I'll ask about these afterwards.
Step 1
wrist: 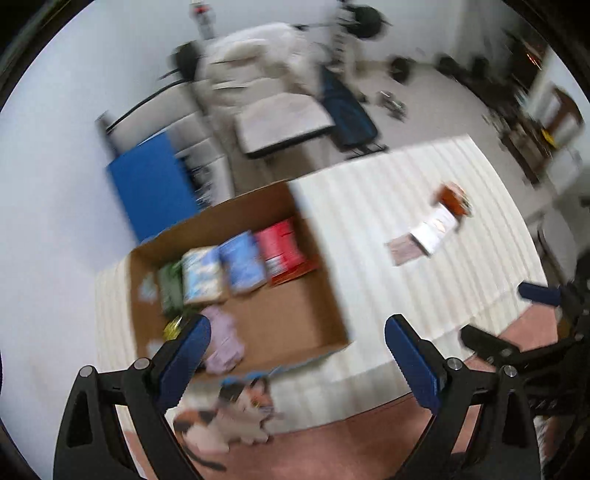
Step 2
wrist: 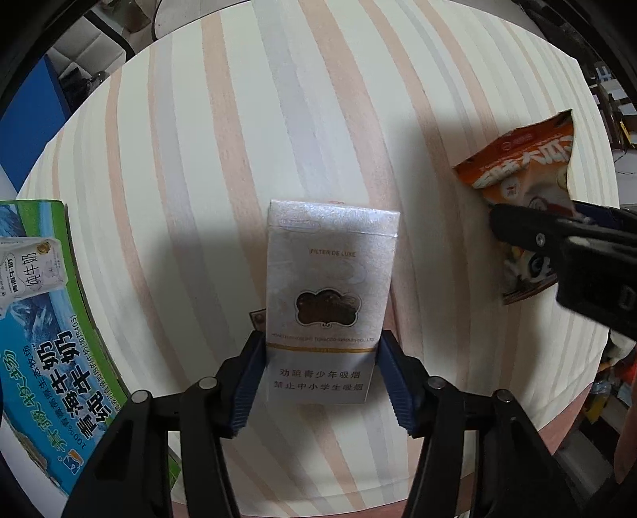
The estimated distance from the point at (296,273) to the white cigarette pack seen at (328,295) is 0.016 m.
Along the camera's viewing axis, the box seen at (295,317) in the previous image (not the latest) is 0.361 m out.
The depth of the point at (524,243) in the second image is 0.085 m.
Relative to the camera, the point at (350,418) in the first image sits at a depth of 0.300 m.
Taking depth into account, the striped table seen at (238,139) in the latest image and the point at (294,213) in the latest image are 0.042 m apart.
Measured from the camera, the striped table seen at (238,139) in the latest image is 0.090 m away.
